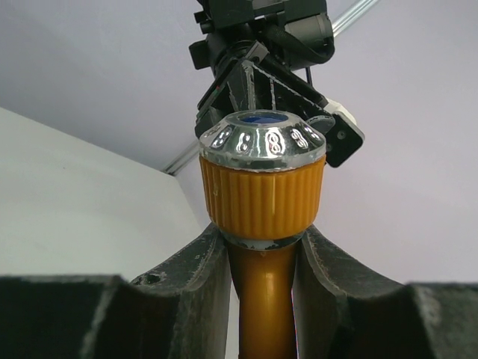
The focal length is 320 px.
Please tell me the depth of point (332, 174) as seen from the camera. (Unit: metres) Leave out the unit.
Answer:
0.81
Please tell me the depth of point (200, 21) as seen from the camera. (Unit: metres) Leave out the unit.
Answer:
0.29
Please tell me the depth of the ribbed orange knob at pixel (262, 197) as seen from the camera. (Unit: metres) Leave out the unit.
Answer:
0.09
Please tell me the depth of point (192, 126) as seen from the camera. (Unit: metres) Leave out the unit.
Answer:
0.97
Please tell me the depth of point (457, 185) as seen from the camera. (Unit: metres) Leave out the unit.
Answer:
0.66
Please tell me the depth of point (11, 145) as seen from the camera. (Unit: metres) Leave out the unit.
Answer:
0.58
